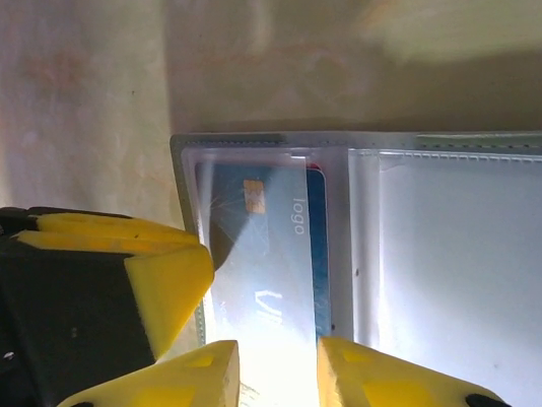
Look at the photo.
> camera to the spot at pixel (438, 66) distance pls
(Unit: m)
~0.095 metres
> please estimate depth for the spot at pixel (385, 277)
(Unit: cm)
~11.1 centimetres
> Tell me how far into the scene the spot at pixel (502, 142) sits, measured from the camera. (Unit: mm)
~88 millimetres
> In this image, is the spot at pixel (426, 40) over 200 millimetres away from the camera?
no
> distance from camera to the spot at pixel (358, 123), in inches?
~4.4 inches
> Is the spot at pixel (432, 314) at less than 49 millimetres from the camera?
no
